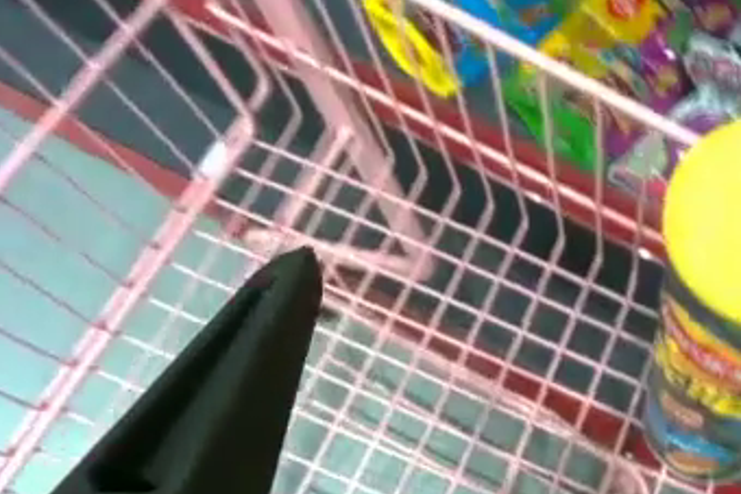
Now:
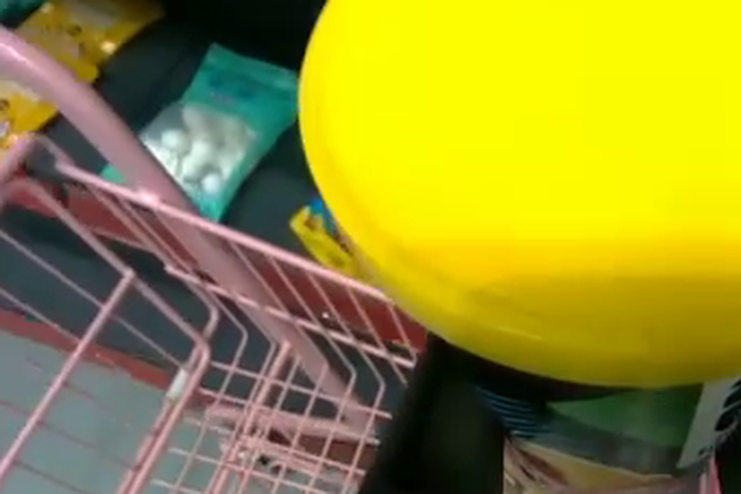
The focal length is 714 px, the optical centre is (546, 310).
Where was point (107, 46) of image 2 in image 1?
out of view
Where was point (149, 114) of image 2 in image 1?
out of view
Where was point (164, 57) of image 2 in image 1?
out of view
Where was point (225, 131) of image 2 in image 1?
out of view
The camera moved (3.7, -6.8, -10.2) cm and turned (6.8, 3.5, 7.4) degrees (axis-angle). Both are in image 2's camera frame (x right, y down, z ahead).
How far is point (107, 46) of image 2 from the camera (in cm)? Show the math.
Same point in image 1: out of view, so can't triangulate
Depth by eye ≈ 77.6 cm
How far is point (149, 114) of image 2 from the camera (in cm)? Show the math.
Same point in image 1: out of view, so can't triangulate
Depth by eye ≈ 74.3 cm
